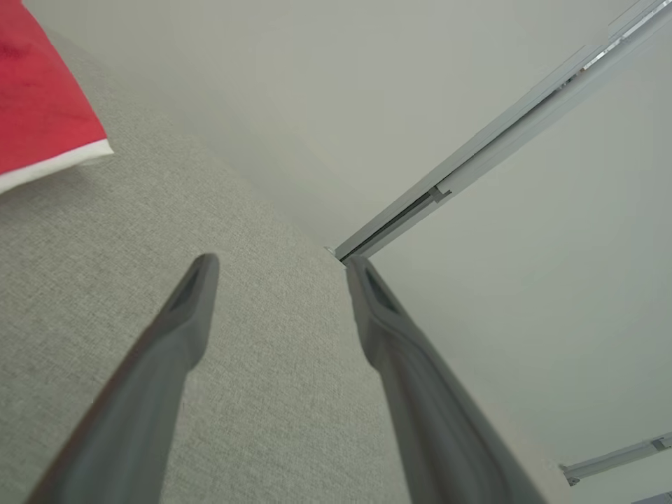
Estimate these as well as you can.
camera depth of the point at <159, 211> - 25.5 cm
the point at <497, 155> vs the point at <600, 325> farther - the point at <600, 325>
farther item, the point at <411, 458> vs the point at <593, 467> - the point at <593, 467>
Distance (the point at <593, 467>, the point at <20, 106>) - 156.3 cm
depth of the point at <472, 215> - 74.9 cm
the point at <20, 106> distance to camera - 14.7 cm
